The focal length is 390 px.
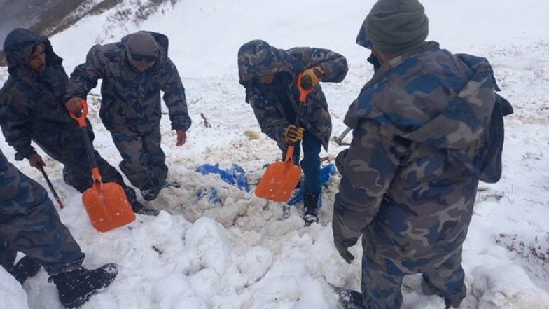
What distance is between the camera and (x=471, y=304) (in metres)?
2.59

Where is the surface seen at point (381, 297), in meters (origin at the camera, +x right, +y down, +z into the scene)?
(0.64, 0.85, 2.34)

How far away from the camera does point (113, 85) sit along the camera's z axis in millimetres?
3625

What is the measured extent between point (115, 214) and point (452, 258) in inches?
98.1

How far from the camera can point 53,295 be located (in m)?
2.72

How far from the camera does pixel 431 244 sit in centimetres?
203

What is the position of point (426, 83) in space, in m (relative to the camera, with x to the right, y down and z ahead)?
(0.62, -0.29, 1.60)

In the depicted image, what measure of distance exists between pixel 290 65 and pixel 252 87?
1.28 feet

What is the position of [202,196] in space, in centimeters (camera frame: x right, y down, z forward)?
(-78, 45, 419)

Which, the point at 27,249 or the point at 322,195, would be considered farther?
the point at 322,195

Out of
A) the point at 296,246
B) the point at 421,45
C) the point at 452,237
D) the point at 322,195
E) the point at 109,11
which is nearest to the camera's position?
the point at 421,45

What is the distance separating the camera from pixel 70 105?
10.6 feet

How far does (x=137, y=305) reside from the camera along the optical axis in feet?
8.80

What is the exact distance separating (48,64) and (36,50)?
214 millimetres

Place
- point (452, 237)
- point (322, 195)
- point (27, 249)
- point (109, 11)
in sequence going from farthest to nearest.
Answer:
1. point (109, 11)
2. point (322, 195)
3. point (27, 249)
4. point (452, 237)

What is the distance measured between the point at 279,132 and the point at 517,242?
6.80 ft

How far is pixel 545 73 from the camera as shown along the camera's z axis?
9023 millimetres

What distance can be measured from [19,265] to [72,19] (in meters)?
20.6

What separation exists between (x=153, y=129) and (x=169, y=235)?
1347mm

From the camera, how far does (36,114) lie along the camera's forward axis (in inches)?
139

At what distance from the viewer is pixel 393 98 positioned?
161cm

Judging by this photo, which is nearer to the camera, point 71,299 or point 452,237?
point 452,237

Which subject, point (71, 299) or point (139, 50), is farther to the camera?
point (139, 50)
